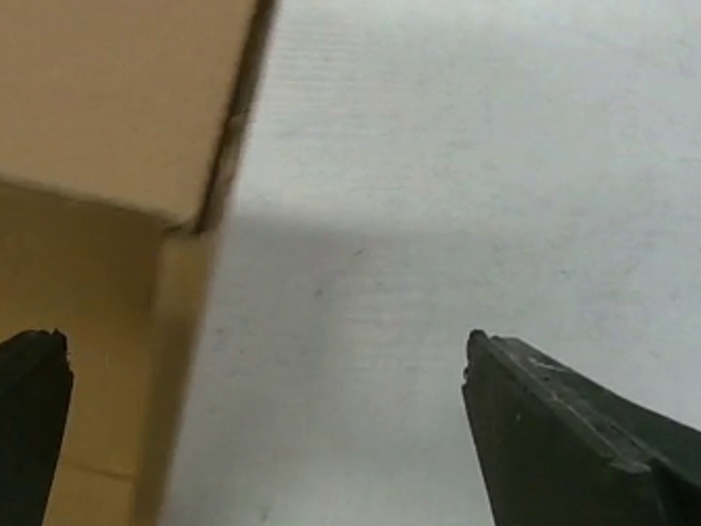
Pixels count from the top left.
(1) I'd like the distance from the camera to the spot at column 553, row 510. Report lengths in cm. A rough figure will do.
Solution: Around 11 centimeters.
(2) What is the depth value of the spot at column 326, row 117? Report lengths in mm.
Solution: Its depth is about 270 millimeters.
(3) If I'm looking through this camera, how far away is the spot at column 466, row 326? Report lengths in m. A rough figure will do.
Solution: That's 0.26 meters.
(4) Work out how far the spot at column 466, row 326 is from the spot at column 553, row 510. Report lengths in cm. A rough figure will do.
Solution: Roughly 15 centimeters.
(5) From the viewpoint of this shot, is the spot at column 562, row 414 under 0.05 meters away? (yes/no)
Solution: No.
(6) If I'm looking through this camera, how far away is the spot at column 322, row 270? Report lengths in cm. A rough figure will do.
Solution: Roughly 26 centimeters.
